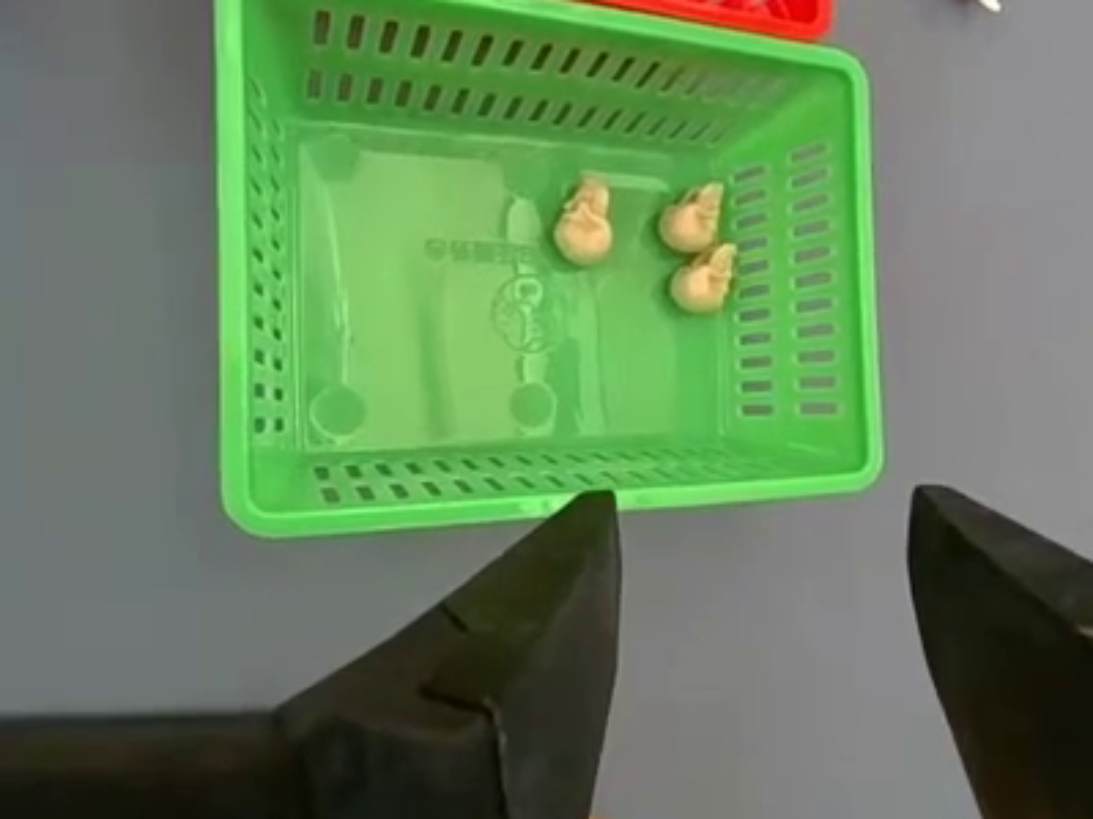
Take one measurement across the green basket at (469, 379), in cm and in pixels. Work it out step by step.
Actual size ≈ 15.1 cm
Opposite edges: (221, 244), (873, 232)
Size in the image = sqrt((873 - 221)^2 + (244 - 232)^2) = 652 px
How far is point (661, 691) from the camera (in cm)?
26.2
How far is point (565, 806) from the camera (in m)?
0.079
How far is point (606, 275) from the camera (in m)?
0.257
